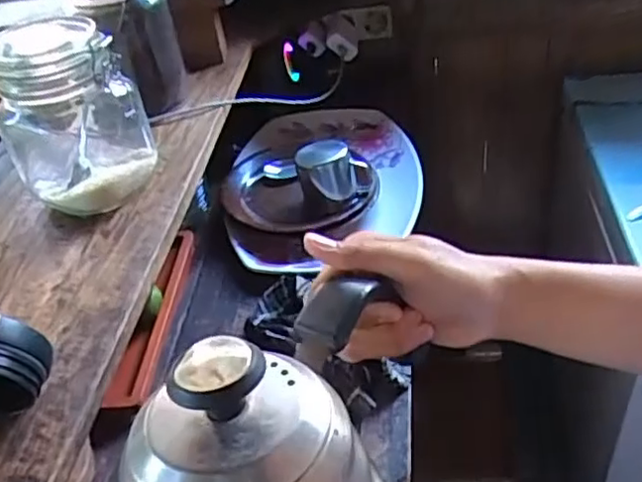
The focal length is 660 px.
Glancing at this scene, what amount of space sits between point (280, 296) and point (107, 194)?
0.197 metres

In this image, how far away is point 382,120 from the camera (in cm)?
91.7

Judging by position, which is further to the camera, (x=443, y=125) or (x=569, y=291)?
(x=443, y=125)

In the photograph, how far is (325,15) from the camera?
3.224 ft

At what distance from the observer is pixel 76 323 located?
514mm

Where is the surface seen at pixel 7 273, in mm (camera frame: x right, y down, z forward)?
(-266, 28, 570)

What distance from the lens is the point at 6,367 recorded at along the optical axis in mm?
407

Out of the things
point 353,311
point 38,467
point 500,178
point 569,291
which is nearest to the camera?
point 353,311

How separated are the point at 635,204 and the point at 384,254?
0.585 meters

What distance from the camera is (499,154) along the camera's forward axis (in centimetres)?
136.6

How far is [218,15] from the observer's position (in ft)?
2.666

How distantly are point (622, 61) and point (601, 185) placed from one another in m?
0.321

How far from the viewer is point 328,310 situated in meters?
0.314

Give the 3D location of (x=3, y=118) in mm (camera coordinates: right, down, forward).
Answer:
(-273, -105, 578)

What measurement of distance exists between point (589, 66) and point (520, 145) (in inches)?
12.46

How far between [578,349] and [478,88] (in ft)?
2.864

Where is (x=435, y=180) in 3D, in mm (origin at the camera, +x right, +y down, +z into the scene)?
(242, -126, 1381)

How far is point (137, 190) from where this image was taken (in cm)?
62.8

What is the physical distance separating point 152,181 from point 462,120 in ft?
2.486

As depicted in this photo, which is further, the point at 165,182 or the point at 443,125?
the point at 443,125

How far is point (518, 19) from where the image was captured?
105.3 centimetres

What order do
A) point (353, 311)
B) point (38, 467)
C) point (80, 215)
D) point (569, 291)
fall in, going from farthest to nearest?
point (80, 215) → point (38, 467) → point (569, 291) → point (353, 311)

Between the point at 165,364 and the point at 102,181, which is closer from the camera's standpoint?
the point at 102,181
